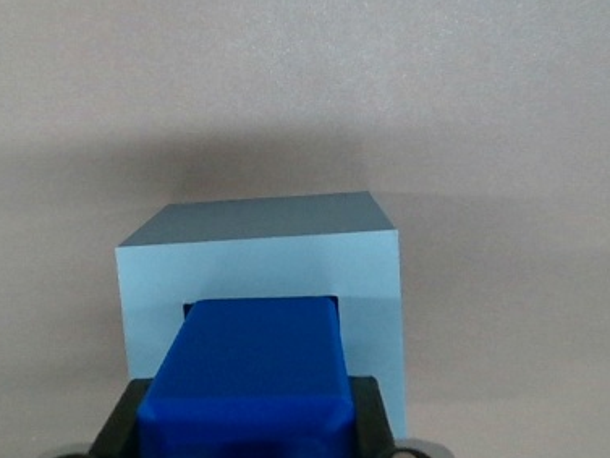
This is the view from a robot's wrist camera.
Camera-to-spot at pixel (573, 178) range?
A) 27 cm B) 45 cm
Answer:
A
Distance from camera: which is greater, the spot at pixel (183, 432) or the spot at pixel (99, 130)?
A) the spot at pixel (183, 432) B) the spot at pixel (99, 130)
Answer:
B
What is the depth value of the spot at pixel (593, 182)?
A) 58 cm B) 27 cm C) 123 cm
Answer:
B
So how far away from us is the spot at pixel (397, 120) in this picture?
A) 26 cm B) 49 cm
Answer:
A
What's the distance to the spot at pixel (50, 316) from the camera position?
A) 28 cm B) 15 cm C) 95 cm D) 52 cm
Answer:
A
Next, the distance between the spot at pixel (99, 130) and the spot at pixel (397, 120).
A) 22 cm B) 13 cm
Answer:
B
Checking: how far is the spot at pixel (593, 182) from the spot at pixel (573, 178)?
Answer:
1 cm.
Depth estimate for the spot at pixel (245, 2), please.
A) 25 cm B) 45 cm
Answer:
A
